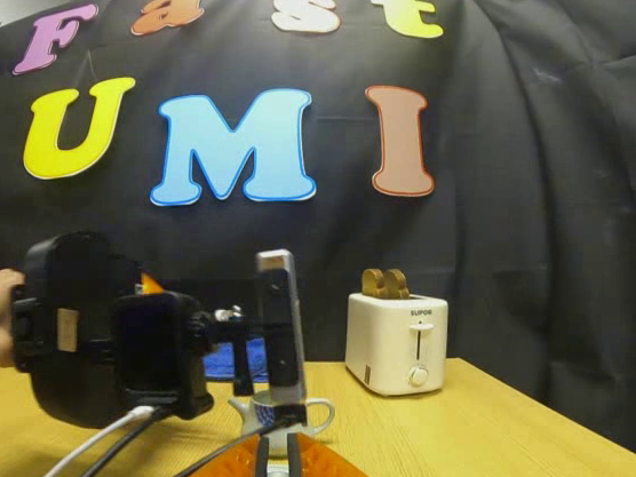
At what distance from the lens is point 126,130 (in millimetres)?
731

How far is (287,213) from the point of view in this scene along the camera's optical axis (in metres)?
0.747

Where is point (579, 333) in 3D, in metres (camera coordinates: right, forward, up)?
(0.542, 0.584, -0.194)

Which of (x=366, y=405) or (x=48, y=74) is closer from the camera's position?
(x=366, y=405)

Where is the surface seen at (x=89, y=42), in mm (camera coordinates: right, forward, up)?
(-635, 780, 692)

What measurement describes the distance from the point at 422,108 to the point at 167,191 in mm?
634

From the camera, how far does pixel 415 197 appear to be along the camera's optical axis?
79.5 cm

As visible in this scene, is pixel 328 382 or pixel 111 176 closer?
pixel 328 382

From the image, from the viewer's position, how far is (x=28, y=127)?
27.04 inches

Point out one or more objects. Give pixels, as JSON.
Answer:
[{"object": "teapot", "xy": [311, 428]}]

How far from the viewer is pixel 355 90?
2.642 feet

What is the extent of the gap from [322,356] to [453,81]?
0.845m

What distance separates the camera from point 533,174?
0.743 m

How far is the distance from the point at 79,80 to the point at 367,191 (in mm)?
824

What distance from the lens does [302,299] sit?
735 millimetres

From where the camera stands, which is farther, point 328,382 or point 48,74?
point 48,74

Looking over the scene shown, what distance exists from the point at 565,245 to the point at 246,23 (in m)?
0.986

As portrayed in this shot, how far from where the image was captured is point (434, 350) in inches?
19.98
